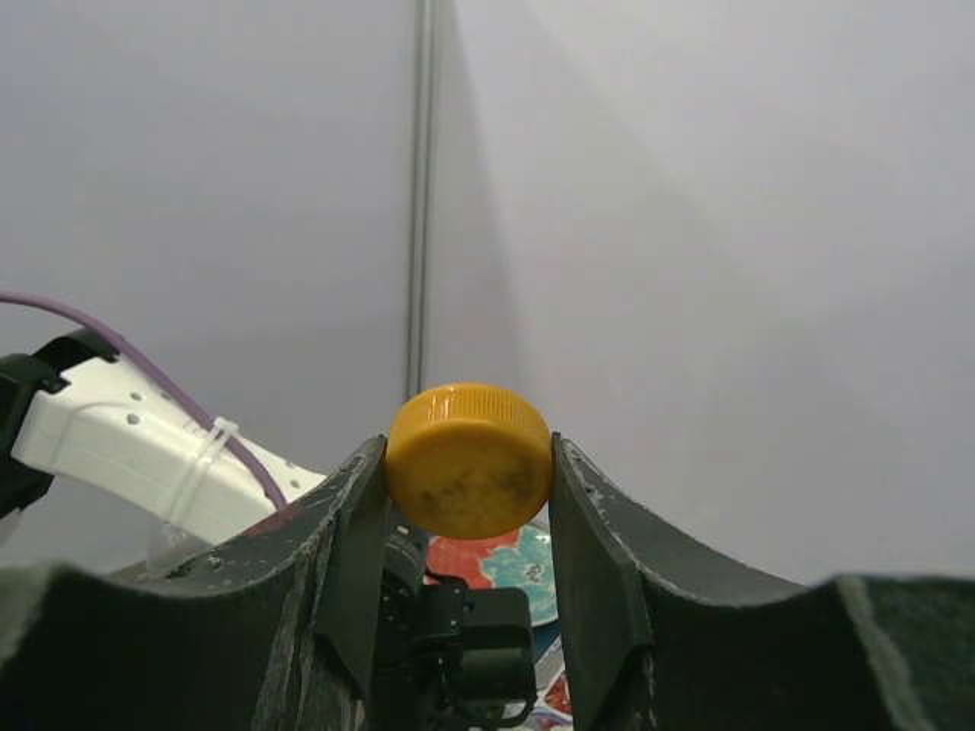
> I'm curious how wide the orange cap at (468, 453) is. Use cm.
3.6
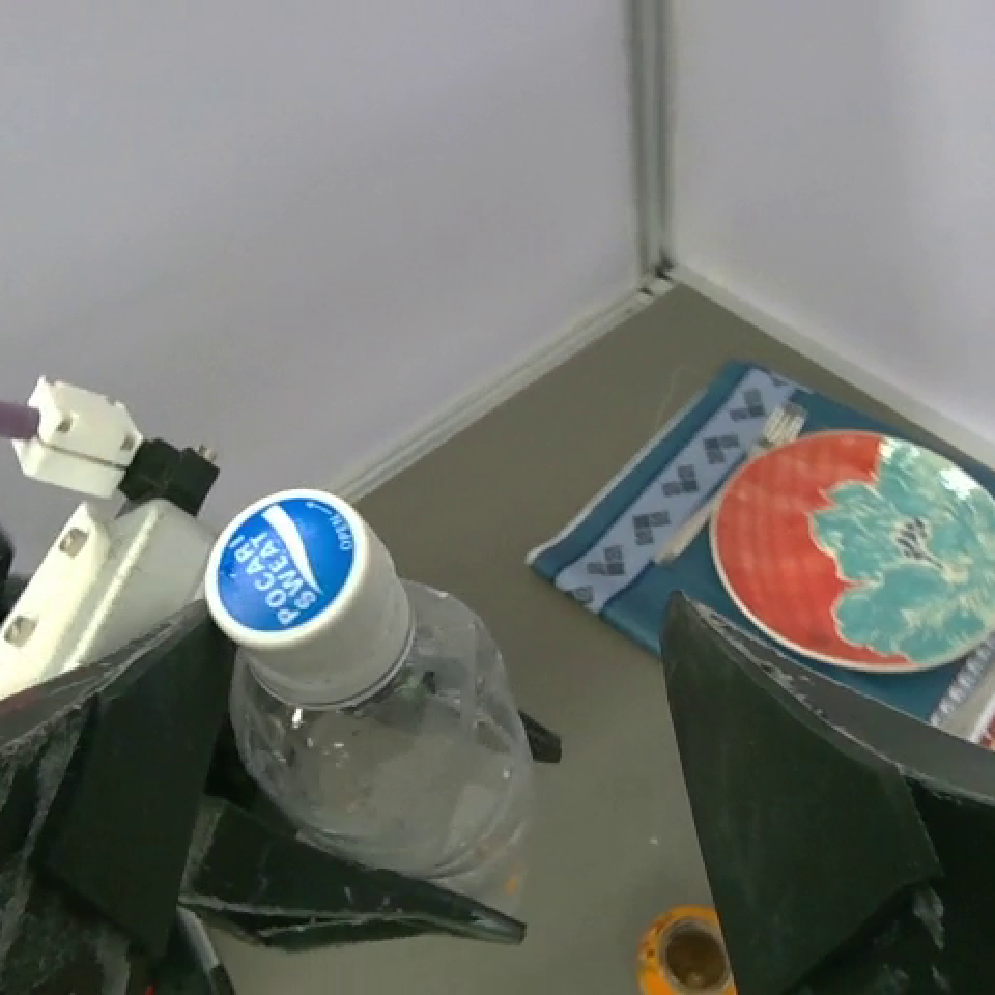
> I'm curious how wide the white cap at (305, 589) is. Use cm.
2.6
